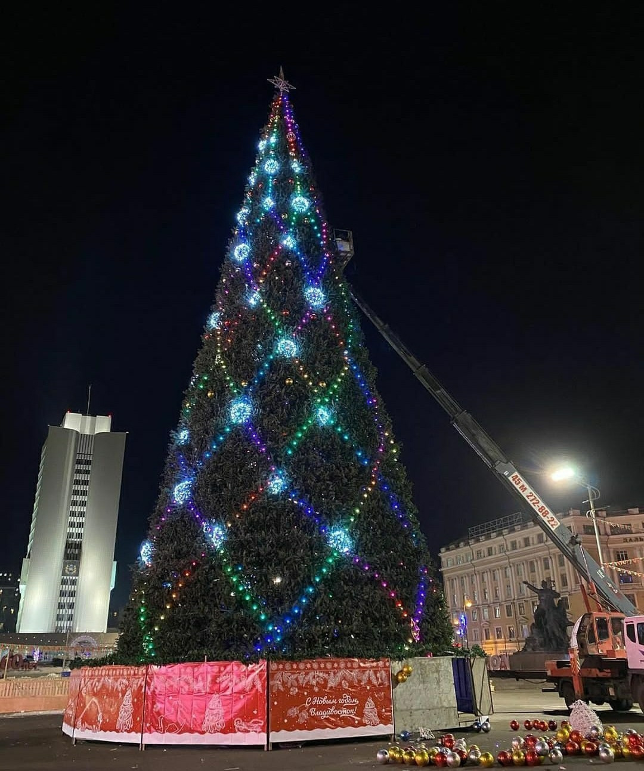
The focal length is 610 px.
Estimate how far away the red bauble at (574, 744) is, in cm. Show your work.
Endpoints: (573, 731), (573, 755)
Actual span ≈ 37.2 cm
Span in the image = 755 - 731 = 24 px
Distance = focal length * actual span / span in the image = 610 * 37.2 / 24 = 945.5 cm
